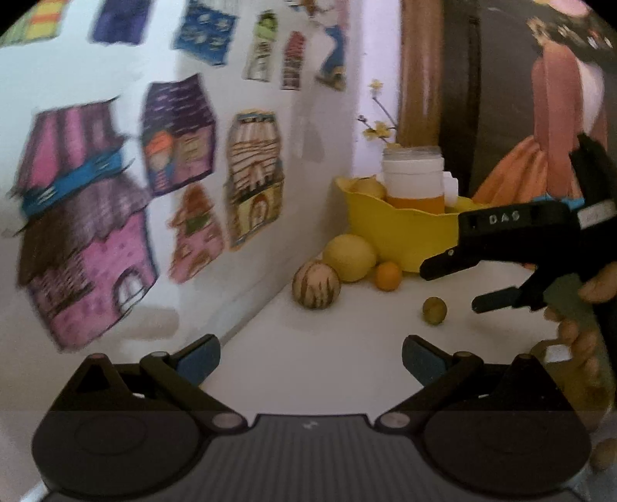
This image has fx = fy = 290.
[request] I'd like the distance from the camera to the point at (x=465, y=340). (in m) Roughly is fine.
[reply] About 0.25 m
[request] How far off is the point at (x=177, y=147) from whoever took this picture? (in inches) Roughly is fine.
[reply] About 5 in
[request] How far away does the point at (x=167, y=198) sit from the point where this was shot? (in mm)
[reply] About 140 mm
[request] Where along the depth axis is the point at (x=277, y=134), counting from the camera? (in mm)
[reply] About 226 mm
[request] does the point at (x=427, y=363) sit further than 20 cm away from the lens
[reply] No
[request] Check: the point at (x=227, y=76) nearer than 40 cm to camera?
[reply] Yes
